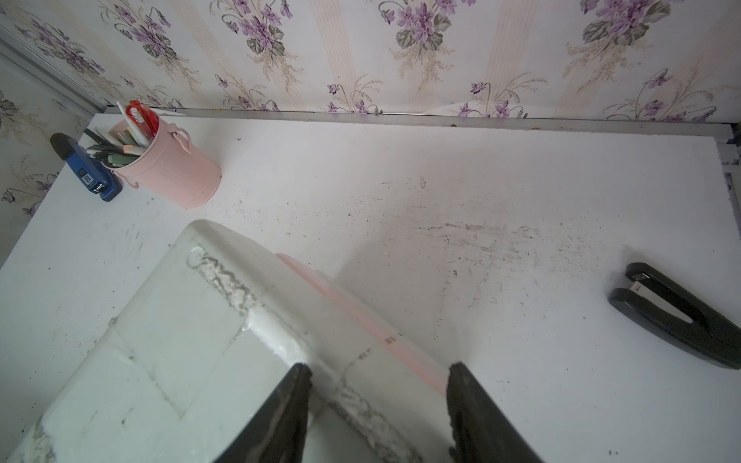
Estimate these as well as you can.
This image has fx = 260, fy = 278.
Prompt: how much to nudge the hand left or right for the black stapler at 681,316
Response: Right: 307 mm.

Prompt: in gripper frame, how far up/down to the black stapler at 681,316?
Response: Down: 101 mm.

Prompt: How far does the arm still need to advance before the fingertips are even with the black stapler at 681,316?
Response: 136 mm.

